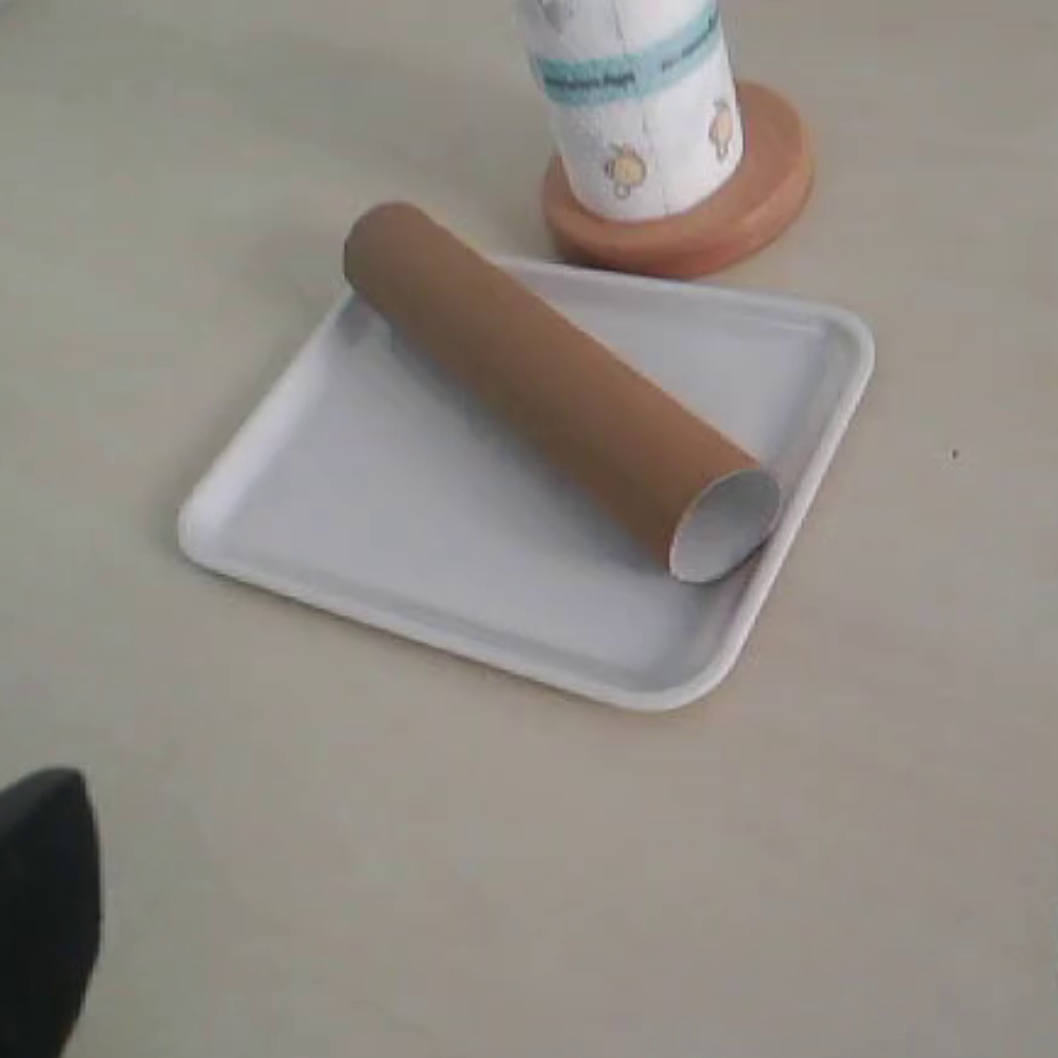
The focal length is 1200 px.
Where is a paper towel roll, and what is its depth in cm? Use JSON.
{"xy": [634, 74], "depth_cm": 49.1}
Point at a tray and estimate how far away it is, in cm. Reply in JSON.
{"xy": [372, 499], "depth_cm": 51.1}
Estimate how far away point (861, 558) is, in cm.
43.1
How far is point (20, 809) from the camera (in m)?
0.10
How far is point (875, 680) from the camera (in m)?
0.40
